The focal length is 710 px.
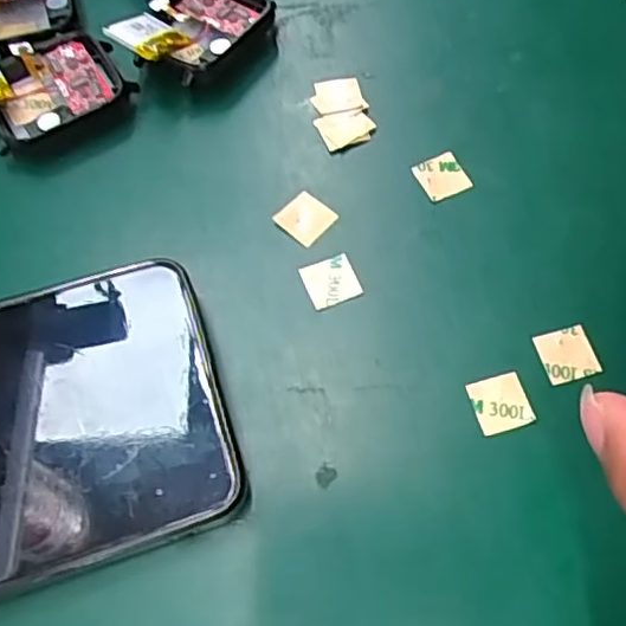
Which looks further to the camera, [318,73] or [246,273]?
[318,73]

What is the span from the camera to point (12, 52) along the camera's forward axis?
0.245 metres

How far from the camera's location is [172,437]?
0.189 meters

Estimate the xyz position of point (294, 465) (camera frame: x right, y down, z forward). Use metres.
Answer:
(-0.005, 0.042, 0.195)

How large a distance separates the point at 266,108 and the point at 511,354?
0.386 ft

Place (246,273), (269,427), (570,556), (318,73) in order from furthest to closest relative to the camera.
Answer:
(318,73)
(246,273)
(269,427)
(570,556)

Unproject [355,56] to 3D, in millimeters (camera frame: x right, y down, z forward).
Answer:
(15, -91, 254)

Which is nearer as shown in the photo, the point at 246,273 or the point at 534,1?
the point at 246,273

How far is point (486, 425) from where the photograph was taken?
0.643 ft

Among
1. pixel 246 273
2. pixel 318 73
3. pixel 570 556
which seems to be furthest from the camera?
pixel 318 73

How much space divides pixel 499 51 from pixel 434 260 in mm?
89

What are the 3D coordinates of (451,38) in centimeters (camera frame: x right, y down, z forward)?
(5.0, -9.9, 25.6)

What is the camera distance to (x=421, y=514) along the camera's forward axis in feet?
0.619

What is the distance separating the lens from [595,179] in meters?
0.229

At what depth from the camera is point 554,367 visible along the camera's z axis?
0.662ft

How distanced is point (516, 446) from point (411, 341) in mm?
42

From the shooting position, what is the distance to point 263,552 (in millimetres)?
186

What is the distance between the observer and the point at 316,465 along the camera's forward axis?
7.68 inches

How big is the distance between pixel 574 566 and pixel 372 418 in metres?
0.065

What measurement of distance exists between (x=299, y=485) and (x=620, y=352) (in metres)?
0.099

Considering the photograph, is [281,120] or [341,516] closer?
[341,516]

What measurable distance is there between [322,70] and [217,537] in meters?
0.161

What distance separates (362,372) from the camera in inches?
8.06
